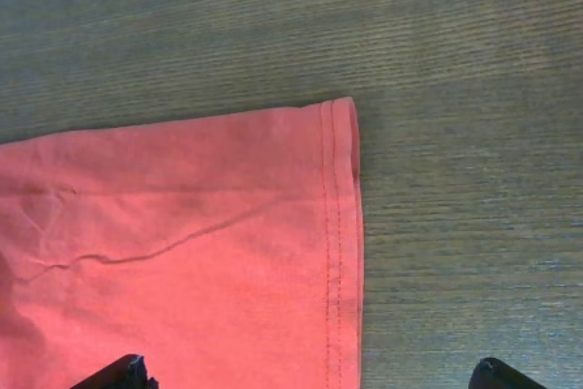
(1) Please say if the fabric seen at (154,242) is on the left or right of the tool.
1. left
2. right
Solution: 1.
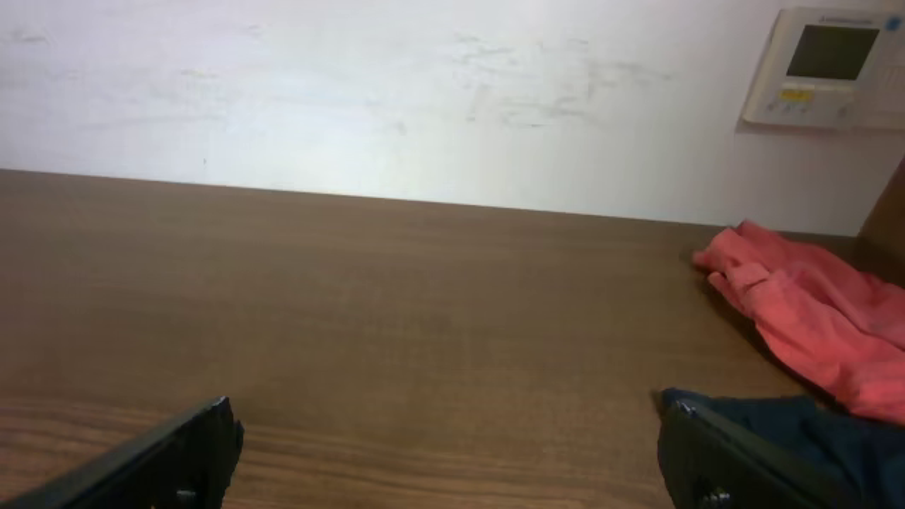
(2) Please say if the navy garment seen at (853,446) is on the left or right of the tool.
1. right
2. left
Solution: 1.
